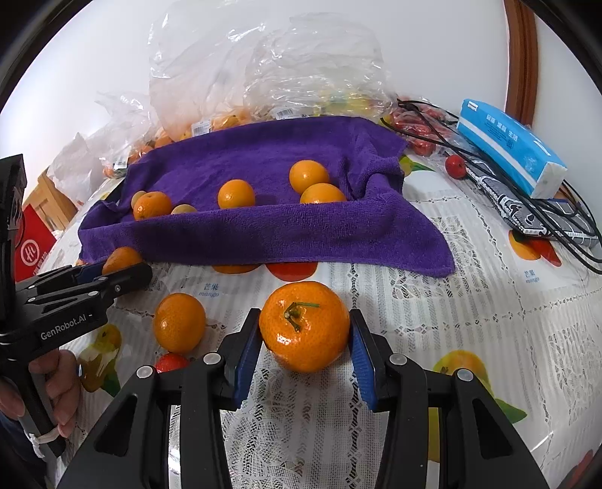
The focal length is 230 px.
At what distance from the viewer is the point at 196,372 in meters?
0.064

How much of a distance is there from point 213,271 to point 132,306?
7.9 centimetres

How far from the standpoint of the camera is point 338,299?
0.102m

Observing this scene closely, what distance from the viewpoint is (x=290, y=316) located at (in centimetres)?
9.4

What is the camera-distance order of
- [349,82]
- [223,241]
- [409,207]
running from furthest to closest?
[349,82] > [223,241] > [409,207]

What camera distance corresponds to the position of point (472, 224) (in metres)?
0.158

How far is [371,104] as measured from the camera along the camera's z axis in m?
0.238

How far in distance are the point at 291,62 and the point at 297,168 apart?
17.4 centimetres

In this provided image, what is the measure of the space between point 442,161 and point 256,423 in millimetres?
310

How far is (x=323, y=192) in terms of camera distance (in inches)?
6.11

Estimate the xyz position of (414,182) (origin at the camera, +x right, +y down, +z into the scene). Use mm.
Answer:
(114, -64, 209)

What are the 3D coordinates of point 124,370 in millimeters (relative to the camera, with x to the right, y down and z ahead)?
(-124, 85, 108)

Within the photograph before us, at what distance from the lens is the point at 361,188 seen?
17.7 centimetres

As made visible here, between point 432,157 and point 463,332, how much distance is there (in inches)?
8.76

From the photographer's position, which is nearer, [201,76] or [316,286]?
[316,286]

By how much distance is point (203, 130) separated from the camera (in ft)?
1.187

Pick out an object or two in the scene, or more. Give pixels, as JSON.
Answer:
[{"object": "blue tissue pack", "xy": [508, 147]}, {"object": "fruit-printed lace tablecloth", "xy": [471, 319]}]

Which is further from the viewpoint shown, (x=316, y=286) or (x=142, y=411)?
(x=316, y=286)
